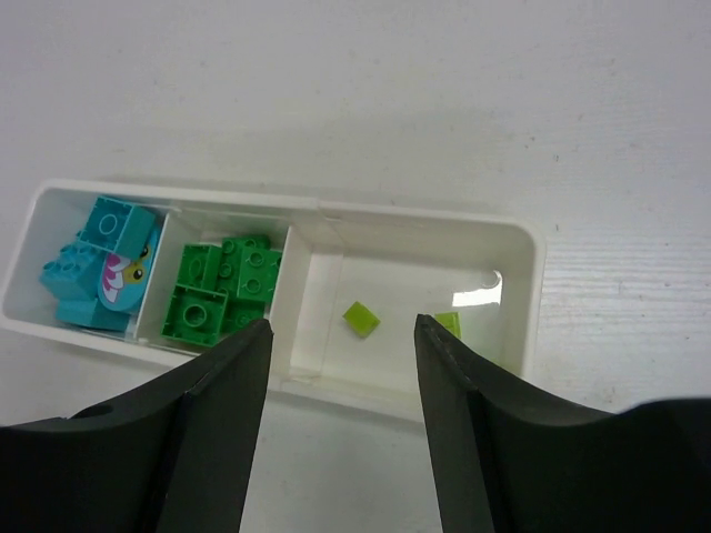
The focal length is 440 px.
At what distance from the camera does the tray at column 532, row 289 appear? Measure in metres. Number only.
0.194

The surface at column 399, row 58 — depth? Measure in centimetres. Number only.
30.9

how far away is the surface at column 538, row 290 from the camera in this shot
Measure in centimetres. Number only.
19.2

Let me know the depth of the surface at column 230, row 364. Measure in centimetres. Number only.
10.3

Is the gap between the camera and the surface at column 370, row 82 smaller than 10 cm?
no

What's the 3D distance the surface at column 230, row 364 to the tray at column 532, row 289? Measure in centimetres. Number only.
14.1

